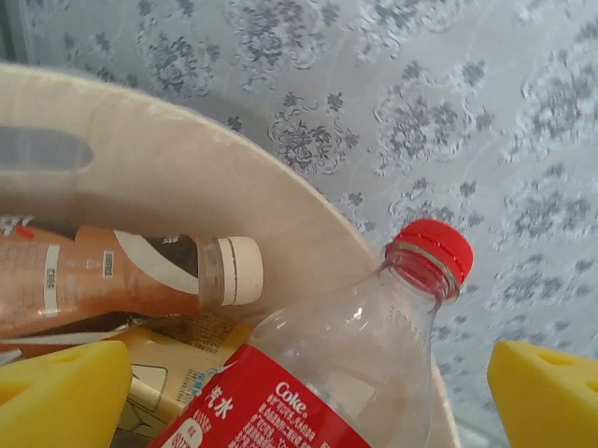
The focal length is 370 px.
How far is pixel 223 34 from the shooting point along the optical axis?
24.3 cm

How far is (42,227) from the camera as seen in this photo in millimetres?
145

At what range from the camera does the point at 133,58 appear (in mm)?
279

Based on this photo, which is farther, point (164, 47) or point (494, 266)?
point (494, 266)

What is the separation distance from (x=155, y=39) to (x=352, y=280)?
8.96 inches

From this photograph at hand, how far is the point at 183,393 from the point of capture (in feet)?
0.527

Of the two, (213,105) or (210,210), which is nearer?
(210,210)

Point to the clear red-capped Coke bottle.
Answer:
(360, 345)

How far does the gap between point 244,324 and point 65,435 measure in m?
0.131

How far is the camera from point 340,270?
0.162m

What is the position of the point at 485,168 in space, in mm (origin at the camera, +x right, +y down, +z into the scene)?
(126, -39, 253)

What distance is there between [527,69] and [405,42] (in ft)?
0.228

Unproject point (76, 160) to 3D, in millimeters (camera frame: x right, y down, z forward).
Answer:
(-105, -30, 168)

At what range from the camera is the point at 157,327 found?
17.8cm

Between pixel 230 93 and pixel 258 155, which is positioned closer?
pixel 258 155

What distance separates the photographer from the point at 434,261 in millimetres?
130

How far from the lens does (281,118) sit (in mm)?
276

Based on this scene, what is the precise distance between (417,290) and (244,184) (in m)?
0.090
